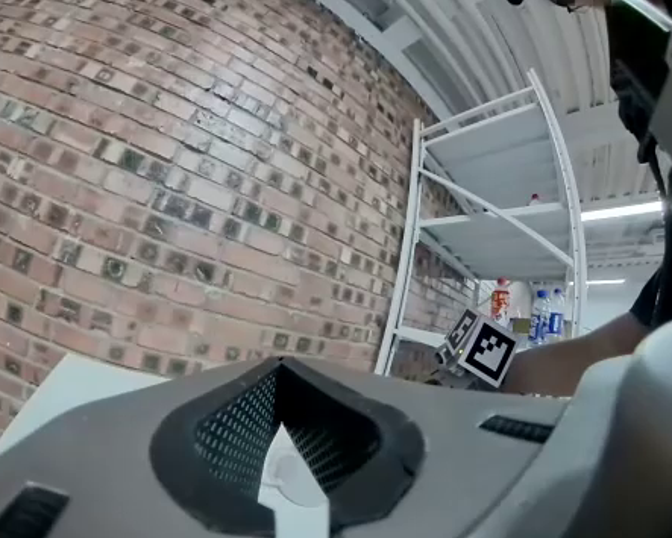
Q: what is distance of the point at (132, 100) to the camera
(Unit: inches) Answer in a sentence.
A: The depth of the point at (132, 100) is 13.0 in.
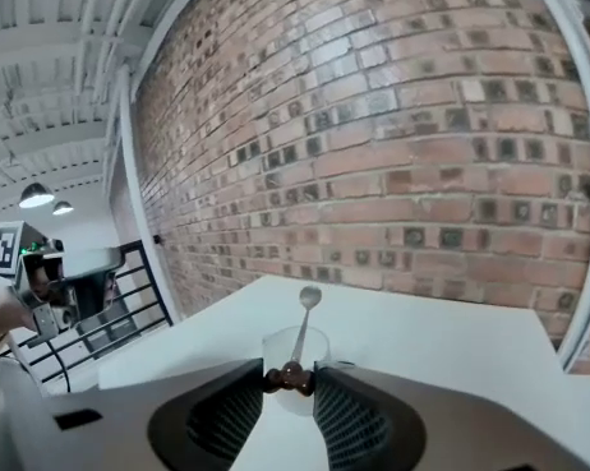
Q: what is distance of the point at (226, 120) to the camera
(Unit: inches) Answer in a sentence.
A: The depth of the point at (226, 120) is 28.3 in.
